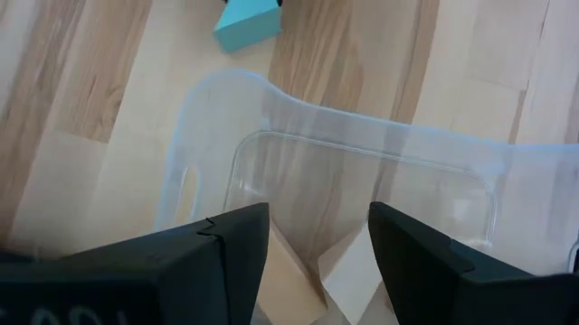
is the block at <350, 276> more right than the gripper fingers
Answer:
Yes.
How deep is the block at <350, 276> relative to the fingertips, in the gripper's pointing direction? I need it in centimetres. Roughly is fine.
Answer:
3 cm.
